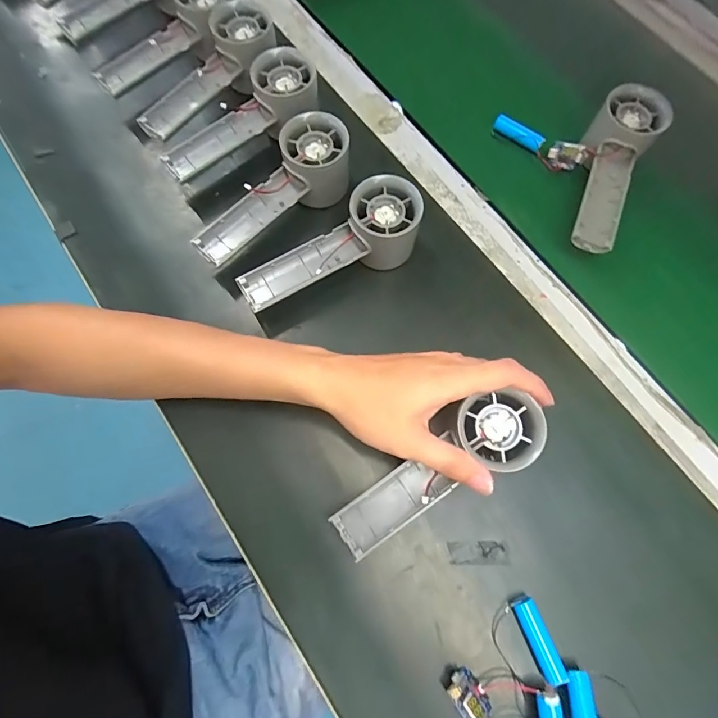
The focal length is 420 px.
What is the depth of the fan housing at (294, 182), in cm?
36.4
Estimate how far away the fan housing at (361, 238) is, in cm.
35.1
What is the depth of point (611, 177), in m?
0.36
